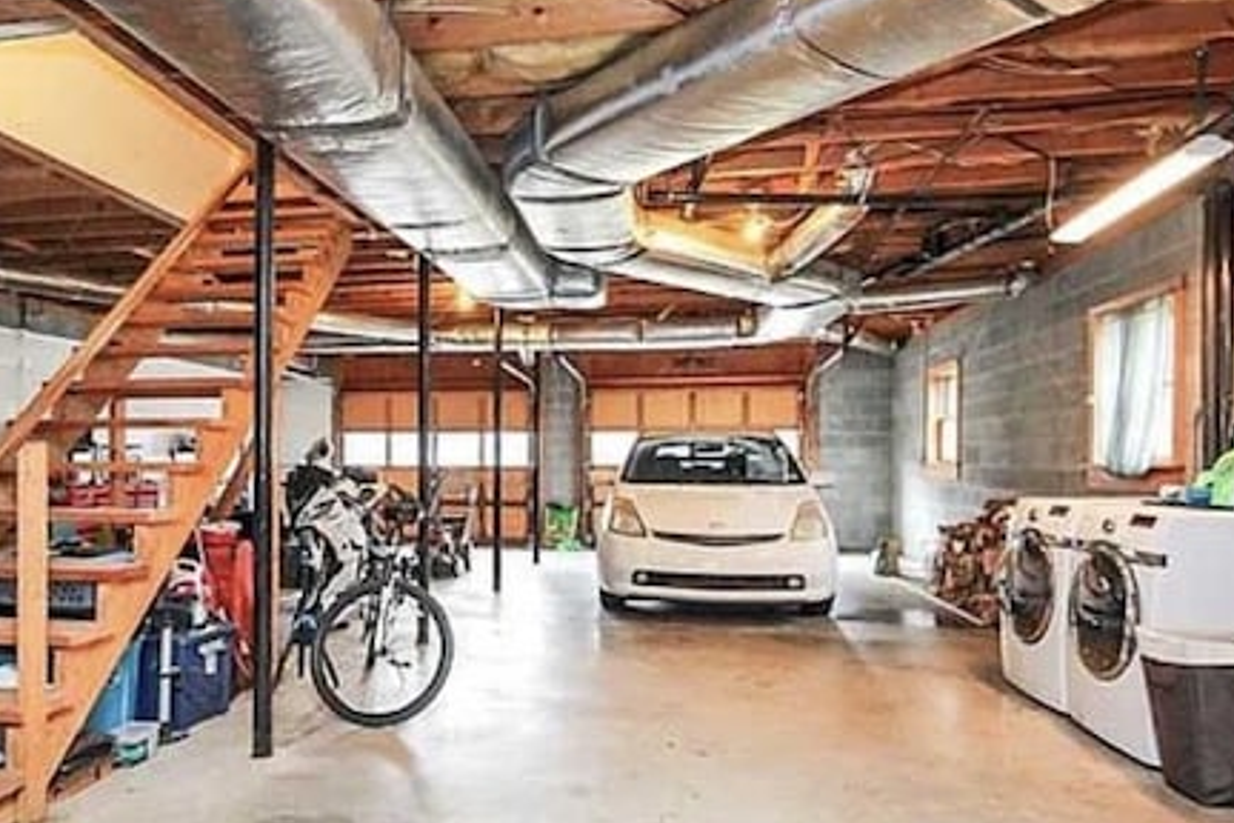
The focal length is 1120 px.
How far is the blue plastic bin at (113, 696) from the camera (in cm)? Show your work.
Edges: (139, 640), (89, 734)
Physical size ≈ 36.8 cm
Apparent size = √((139 - 89)² + (734 - 640)²) = 106 px
Distance = focal length · physical size / apparent size = 1120 · 36.8 / 106 = 388.8 cm
